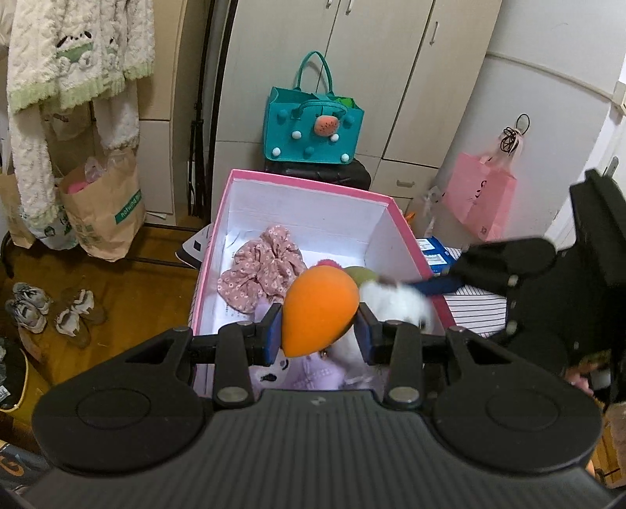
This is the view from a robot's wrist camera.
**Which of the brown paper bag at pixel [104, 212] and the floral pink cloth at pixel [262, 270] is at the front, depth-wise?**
The floral pink cloth.

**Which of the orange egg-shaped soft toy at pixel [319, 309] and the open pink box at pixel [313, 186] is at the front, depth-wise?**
The orange egg-shaped soft toy.

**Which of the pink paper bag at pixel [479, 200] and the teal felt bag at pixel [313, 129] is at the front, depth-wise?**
The teal felt bag.

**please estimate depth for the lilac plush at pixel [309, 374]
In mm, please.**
211mm.

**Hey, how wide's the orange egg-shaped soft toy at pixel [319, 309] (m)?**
0.036m.

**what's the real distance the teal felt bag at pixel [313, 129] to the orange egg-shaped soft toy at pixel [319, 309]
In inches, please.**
30.6in.

